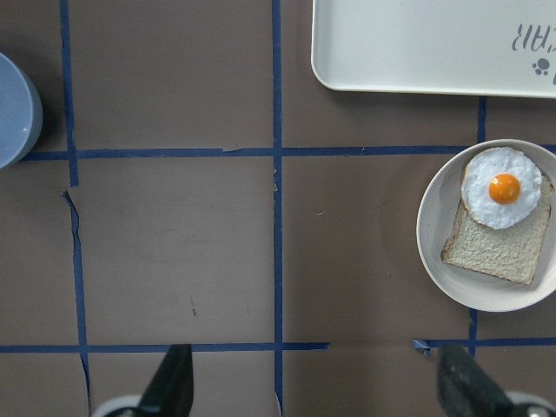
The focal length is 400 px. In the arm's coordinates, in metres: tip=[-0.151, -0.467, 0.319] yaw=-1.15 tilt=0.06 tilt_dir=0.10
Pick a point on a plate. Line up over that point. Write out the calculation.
Plate: at (481, 291)
Spot straight below the gripper: (287, 243)
Gap right in the image: about 0.228 m
Gap up in the image: about -0.060 m
Image right, in the arm's axes = (cos(yaw), sin(yaw)) = (cos(-1.15), sin(-1.15)) = (0.408, -0.913)
Image up, in the arm's axes = (-sin(yaw), cos(yaw)) = (0.913, 0.408)
Move = gap right * image right + gap up * image up = 0.228 * (0.408, -0.913) + (-0.060) * (0.913, 0.408) = (0.038, -0.233) m
New position = tip + move = (-0.151, -0.467) + (0.038, -0.233) = (-0.113, -0.700) m
Distance to move = sqrt(0.038^2 + (-0.233)^2) = 0.236 m
Lined up before moving (within 0.02 m)? 0.236 >= 0.02, so no
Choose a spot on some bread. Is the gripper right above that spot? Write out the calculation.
Bread: at (505, 254)
Spot straight below the gripper: (287, 243)
Gap right in the image: about 0.252 m
Gap up in the image: about -0.015 m
Image right, in the arm's axes = (cos(yaw), sin(yaw)) = (cos(-1.15), sin(-1.15)) = (0.408, -0.913)
Image up, in the arm's axes = (-sin(yaw), cos(yaw)) = (0.913, 0.408)
Move = gap right * image right + gap up * image up = 0.252 * (0.408, -0.913) + (-0.015) * (0.913, 0.408) = (0.089, -0.236) m
New position = tip + move = (-0.151, -0.467) + (0.089, -0.236) = (-0.062, -0.703) m
Distance to move = sqrt(0.089^2 + (-0.236)^2) = 0.252 m
Lined up (within 0.02 m)? 0.252 >= 0.02, so no
